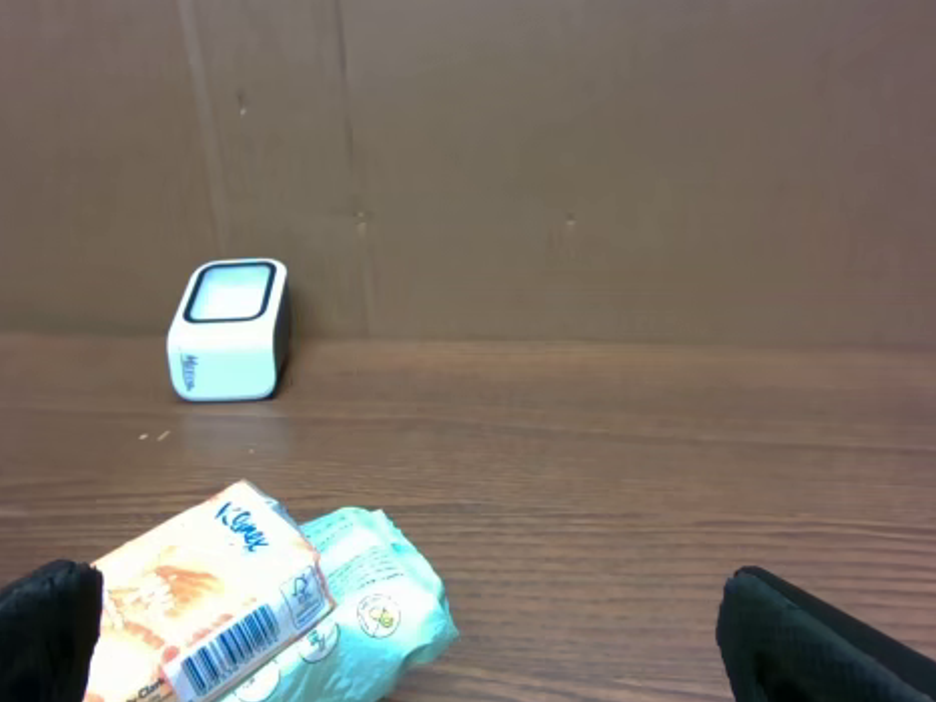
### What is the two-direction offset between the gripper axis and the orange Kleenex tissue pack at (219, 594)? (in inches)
2.1 in left, then 2.4 in down

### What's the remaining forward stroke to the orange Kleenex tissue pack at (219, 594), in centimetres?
roughly 6.2 cm

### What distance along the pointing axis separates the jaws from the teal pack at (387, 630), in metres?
roughly 0.066 m

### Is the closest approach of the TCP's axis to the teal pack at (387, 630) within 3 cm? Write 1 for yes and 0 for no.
0

